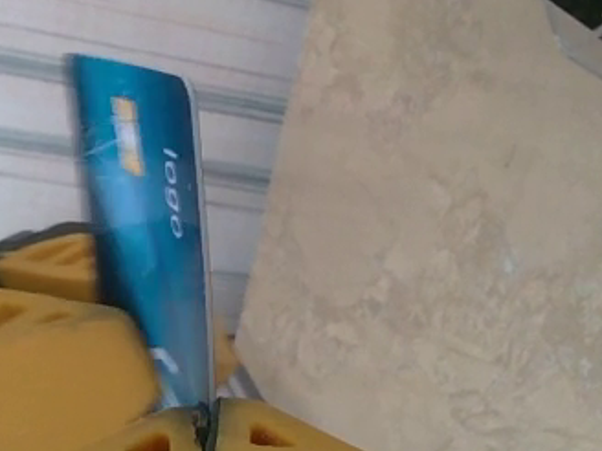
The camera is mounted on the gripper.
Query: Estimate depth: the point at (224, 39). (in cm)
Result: 68.7 cm
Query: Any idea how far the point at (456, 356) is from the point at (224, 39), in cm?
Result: 40.8 cm
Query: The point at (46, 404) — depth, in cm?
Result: 11.2 cm
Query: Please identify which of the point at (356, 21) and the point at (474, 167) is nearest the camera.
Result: The point at (474, 167)
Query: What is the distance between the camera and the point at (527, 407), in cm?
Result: 35.3 cm
